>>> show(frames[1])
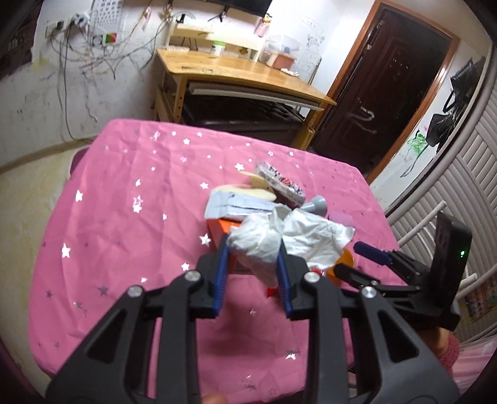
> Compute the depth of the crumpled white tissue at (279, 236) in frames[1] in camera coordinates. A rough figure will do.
Somewhere near 0.12m.
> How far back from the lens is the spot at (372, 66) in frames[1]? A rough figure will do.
Looks like 1.29m.
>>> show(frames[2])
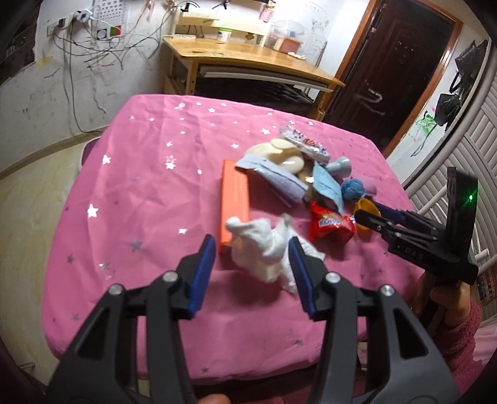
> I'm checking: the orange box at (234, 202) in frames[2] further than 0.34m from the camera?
no
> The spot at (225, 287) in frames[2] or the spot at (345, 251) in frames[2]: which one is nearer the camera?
Should be the spot at (225, 287) in frames[2].
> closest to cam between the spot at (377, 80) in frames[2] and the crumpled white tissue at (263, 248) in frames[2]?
Pretty sure it's the crumpled white tissue at (263, 248) in frames[2].
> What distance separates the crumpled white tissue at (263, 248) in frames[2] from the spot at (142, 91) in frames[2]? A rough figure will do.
About 1.47m apart.
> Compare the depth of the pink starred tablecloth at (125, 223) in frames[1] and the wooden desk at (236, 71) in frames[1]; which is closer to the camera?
The closer one is the pink starred tablecloth.
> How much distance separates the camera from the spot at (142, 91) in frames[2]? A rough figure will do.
1.07m, roughly.
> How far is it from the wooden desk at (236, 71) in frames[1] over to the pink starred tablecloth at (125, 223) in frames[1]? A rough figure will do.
About 0.90m apart.
